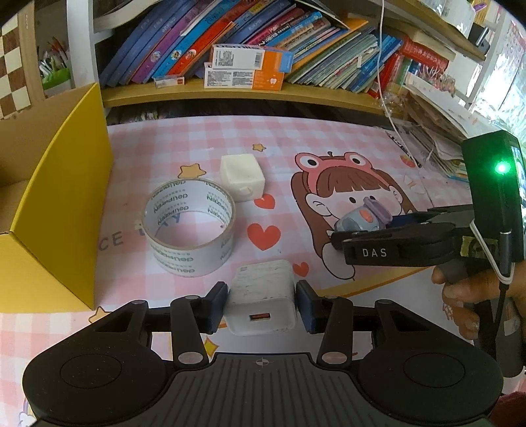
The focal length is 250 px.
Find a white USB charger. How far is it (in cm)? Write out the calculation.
Position in the image: (260, 289)
Edges: (227, 301), (293, 295)
Size in pixels = √((293 - 227)² + (301 - 295)²) = 66 px
True size ≈ 3.5 cm
Depth = focal length × true size / size in pixels = 250 × 3.5 / 66 = 13.3 cm
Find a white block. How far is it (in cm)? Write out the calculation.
Position in the image: (243, 177)
Edges: (220, 179), (264, 176)
Size in pixels = √((264 - 220)² + (179 - 176)²) = 44 px
True size ≈ 4.8 cm
Depth = focal length × true size / size in pixels = 250 × 4.8 / 44 = 27.3 cm
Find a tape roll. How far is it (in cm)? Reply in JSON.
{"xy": [184, 259], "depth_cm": 18.4}
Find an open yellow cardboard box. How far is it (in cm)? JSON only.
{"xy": [62, 197], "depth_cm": 13.8}
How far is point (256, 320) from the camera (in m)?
0.122
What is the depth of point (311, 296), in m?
0.111
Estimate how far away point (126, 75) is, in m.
0.348
